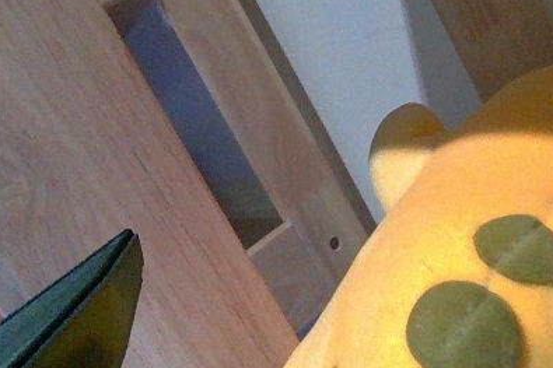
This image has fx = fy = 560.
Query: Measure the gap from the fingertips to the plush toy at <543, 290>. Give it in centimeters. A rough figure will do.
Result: 4 centimeters from the fingertips.
